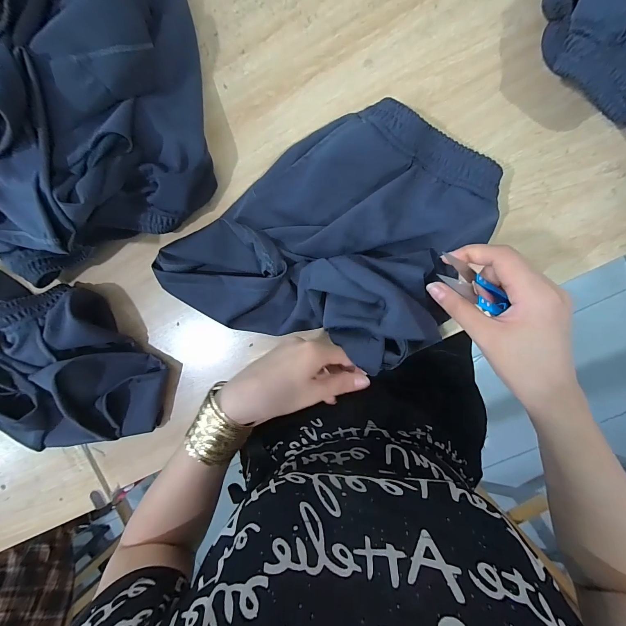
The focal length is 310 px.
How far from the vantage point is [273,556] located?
0.192 meters

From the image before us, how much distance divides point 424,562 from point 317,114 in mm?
444

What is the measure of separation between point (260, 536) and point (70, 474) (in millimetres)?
441

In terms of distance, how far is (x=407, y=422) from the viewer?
394 millimetres

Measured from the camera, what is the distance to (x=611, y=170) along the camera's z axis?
1.114 feet

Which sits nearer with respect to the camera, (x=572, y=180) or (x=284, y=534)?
(x=284, y=534)

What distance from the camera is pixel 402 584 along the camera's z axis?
7.04 inches

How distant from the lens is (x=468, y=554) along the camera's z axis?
19.0 centimetres

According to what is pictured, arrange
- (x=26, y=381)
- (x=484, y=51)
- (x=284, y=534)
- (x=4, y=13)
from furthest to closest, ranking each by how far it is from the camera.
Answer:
1. (x=26, y=381)
2. (x=484, y=51)
3. (x=4, y=13)
4. (x=284, y=534)

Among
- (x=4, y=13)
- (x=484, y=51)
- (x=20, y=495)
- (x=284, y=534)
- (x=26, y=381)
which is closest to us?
(x=284, y=534)

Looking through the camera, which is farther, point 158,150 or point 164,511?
point 158,150

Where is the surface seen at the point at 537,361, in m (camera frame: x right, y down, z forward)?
(0.155, 0.033, 0.210)

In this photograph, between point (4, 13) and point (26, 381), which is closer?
point (4, 13)

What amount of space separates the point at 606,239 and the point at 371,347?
300 mm

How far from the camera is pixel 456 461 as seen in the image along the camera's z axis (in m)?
0.393

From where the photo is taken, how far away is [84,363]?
385mm

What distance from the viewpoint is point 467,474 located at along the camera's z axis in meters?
0.411

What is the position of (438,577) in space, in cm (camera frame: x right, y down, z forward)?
(7.4, 15.7, 18.0)

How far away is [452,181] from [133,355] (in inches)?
17.38

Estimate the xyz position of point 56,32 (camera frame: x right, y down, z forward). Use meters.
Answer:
(-0.242, -0.264, 0.288)

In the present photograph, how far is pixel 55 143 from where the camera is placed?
1.014 ft

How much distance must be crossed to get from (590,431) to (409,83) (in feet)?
1.289

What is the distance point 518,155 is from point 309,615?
45.9 cm
